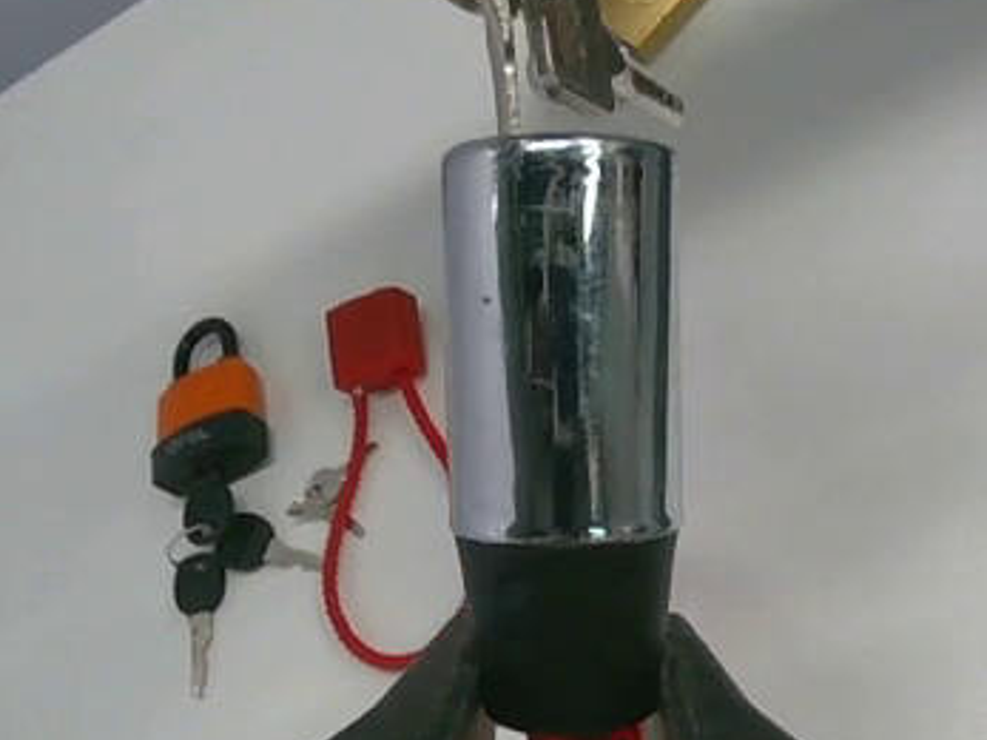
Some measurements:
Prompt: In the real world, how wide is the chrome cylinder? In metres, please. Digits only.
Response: 0.022

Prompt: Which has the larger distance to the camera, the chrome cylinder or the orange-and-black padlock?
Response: orange-and-black padlock

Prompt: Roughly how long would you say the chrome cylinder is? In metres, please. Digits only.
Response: 0.038

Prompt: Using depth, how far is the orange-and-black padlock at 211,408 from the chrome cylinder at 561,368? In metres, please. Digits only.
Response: 0.342

